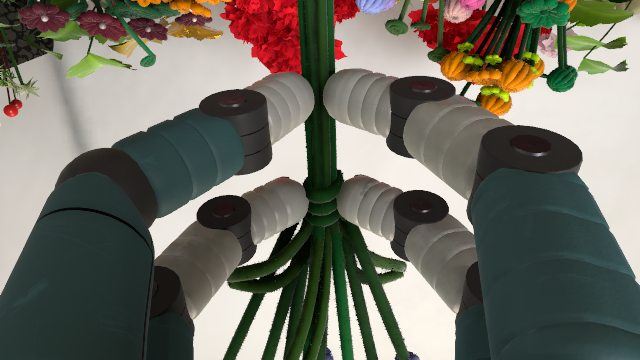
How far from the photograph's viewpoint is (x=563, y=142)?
8.0 cm

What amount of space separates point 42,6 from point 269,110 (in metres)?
0.346

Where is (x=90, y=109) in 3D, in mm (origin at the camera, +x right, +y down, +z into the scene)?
(-399, -123, 743)

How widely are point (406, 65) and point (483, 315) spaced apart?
62.6 cm

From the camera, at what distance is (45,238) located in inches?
2.42

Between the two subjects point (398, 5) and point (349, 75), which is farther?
point (398, 5)

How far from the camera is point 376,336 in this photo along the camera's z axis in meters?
0.925

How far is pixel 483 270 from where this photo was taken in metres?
0.065

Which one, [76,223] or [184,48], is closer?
[76,223]

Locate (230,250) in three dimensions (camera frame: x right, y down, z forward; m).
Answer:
(-0.025, 0.020, 0.119)

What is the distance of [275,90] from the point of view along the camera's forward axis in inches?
4.34

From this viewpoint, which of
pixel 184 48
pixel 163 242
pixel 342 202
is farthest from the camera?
pixel 163 242

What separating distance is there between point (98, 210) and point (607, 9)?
52.9 centimetres

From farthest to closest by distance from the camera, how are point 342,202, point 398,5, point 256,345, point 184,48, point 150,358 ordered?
1. point 256,345
2. point 184,48
3. point 398,5
4. point 342,202
5. point 150,358

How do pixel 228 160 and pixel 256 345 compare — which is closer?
pixel 228 160

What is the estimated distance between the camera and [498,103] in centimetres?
39.4

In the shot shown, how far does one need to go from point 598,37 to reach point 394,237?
684 millimetres

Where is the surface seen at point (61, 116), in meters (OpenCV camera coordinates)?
(-0.438, -0.108, 0.724)

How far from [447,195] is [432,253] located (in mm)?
685

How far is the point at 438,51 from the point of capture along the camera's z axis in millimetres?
409

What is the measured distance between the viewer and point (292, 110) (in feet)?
0.369

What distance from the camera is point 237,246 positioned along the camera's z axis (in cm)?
12.2

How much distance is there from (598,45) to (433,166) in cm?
48.1
